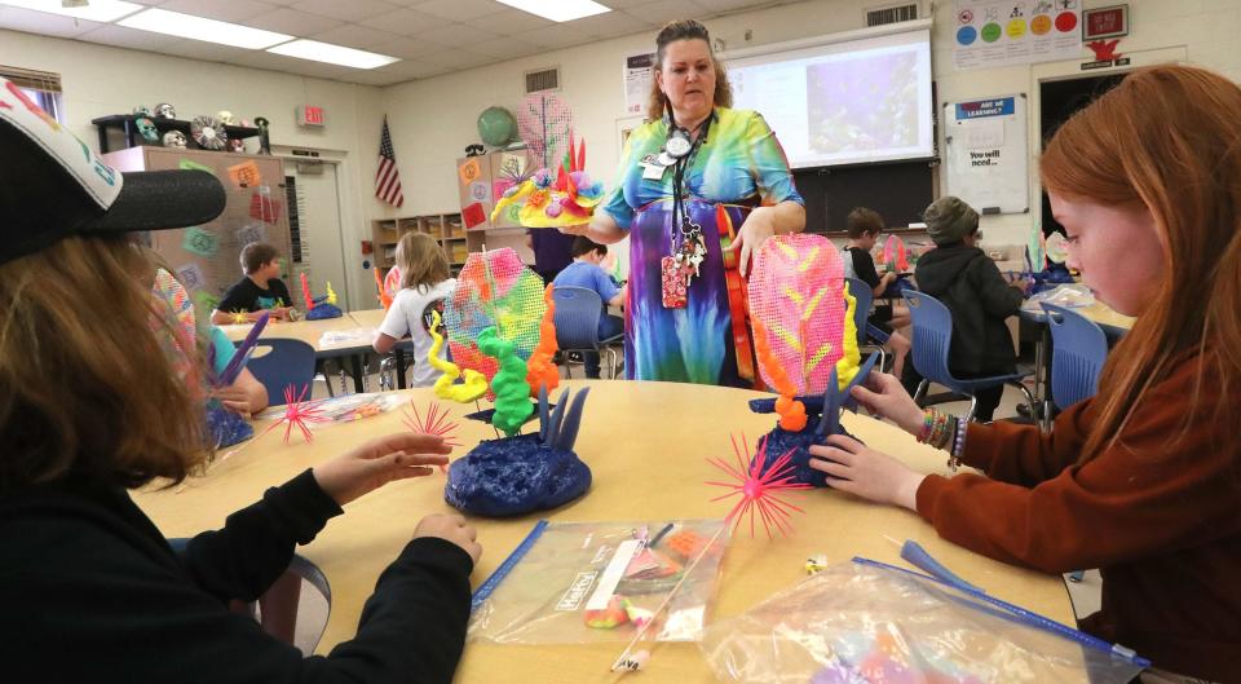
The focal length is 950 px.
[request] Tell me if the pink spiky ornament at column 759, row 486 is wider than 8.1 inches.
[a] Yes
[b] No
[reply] [b] No
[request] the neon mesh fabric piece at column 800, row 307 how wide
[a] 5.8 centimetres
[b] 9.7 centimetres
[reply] [b] 9.7 centimetres
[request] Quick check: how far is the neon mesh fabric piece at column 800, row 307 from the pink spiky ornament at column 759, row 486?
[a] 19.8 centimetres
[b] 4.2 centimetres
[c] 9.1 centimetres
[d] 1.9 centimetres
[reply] [a] 19.8 centimetres
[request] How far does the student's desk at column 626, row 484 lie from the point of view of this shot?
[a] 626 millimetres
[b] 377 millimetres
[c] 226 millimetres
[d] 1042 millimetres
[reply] [d] 1042 millimetres
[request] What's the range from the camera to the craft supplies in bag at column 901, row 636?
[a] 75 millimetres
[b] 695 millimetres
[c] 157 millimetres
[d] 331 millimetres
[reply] [b] 695 millimetres
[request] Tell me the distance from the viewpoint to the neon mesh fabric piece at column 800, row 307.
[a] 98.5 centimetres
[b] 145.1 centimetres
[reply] [a] 98.5 centimetres
